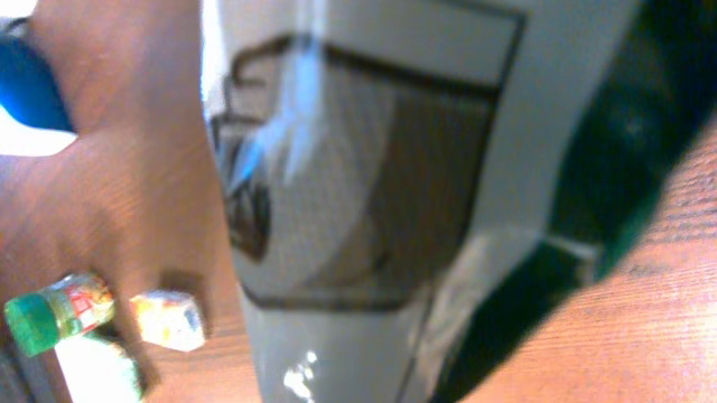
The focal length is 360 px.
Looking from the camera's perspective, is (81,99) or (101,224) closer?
(81,99)

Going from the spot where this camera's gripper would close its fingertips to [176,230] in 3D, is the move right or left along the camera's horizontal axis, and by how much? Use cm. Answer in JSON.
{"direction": "left", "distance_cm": 17.1}

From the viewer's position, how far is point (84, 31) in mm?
354

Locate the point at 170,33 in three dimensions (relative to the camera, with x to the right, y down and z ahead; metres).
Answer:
(-0.148, -0.134, 0.289)

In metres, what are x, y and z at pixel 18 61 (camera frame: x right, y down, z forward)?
(-0.347, -0.144, 0.372)

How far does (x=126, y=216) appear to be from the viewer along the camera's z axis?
1.284 ft

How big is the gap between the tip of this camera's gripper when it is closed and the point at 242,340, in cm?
27.1

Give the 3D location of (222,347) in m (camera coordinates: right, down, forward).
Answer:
(-0.128, 0.142, 0.348)

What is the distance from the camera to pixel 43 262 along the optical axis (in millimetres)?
560

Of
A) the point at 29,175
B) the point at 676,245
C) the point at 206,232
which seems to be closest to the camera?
the point at 676,245

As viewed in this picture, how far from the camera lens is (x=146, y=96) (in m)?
0.324

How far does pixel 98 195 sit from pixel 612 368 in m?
0.493

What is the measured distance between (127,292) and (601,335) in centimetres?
46.9

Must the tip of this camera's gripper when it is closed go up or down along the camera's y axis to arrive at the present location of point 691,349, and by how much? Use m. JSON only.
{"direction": "down", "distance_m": 0.030}

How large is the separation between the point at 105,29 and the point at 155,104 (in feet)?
0.305

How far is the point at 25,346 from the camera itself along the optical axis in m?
0.400

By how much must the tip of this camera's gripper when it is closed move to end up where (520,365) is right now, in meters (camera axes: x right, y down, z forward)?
(0.091, 0.056, 0.103)

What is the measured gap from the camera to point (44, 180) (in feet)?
1.598

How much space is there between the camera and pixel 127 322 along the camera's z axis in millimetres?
450

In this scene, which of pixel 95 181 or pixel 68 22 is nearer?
pixel 68 22

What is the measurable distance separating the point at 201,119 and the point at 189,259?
136mm

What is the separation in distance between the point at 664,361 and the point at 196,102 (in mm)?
332

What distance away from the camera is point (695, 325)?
154 mm

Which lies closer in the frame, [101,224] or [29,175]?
[101,224]

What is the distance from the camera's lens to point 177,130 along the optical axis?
0.311m

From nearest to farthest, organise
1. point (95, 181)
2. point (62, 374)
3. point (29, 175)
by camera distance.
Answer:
1. point (95, 181)
2. point (29, 175)
3. point (62, 374)

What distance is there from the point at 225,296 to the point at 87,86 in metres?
0.264
